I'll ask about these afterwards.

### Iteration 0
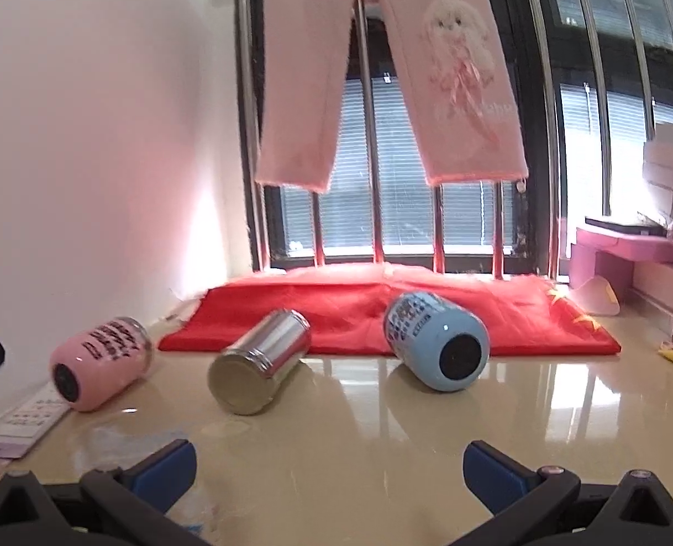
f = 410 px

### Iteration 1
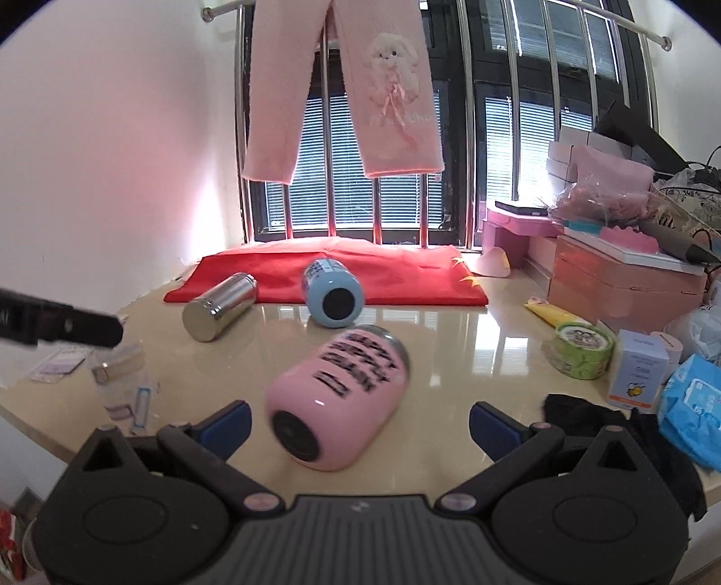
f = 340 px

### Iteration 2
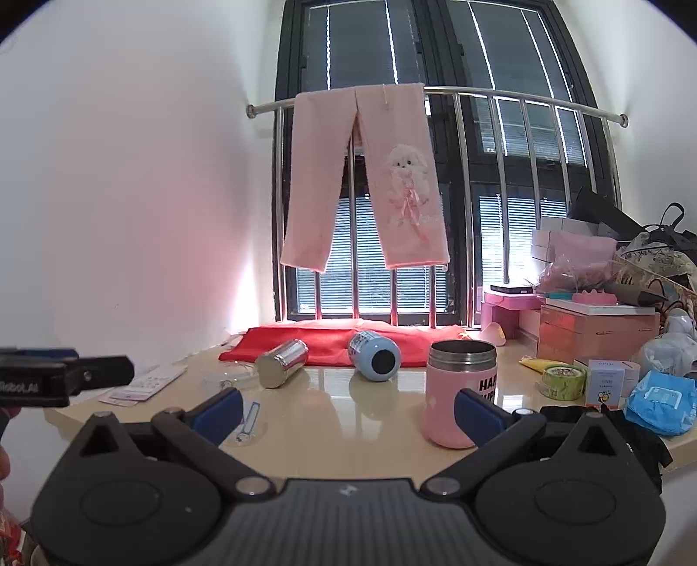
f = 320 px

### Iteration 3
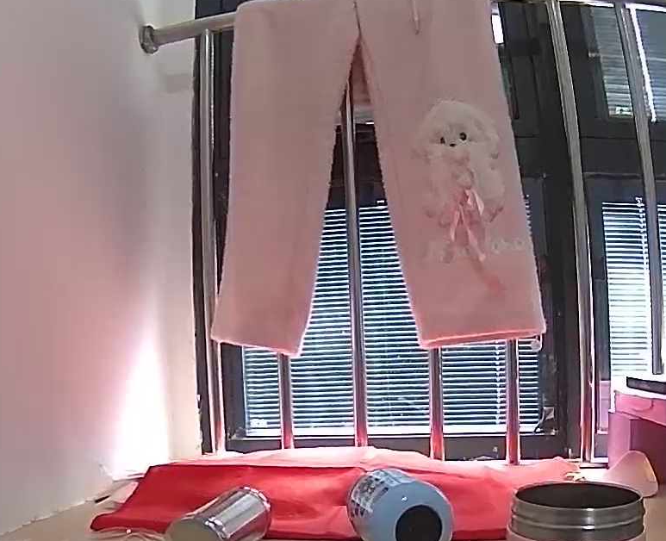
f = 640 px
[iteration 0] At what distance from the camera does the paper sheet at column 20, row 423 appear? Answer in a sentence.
I'd estimate 0.339m.

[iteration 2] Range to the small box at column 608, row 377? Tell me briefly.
About 0.349m.

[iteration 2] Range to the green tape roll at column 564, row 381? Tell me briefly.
Maybe 0.424m.

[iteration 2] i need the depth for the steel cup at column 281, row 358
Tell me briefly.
Depth: 0.573m.

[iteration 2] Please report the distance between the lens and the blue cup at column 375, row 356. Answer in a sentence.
I'd say 0.580m.

